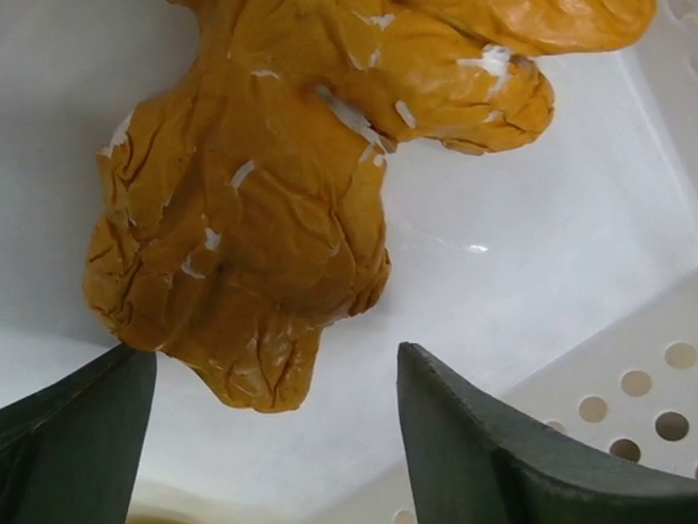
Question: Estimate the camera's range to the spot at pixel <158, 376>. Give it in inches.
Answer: Looks like 6.3 in.

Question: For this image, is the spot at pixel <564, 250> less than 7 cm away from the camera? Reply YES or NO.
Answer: NO

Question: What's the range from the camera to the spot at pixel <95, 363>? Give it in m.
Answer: Roughly 0.117 m from the viewpoint.

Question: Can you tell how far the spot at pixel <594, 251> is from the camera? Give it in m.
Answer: Somewhere near 0.172 m.

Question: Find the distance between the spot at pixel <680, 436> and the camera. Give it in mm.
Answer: Somewhere near 169 mm.

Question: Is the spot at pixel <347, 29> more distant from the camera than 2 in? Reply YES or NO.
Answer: YES

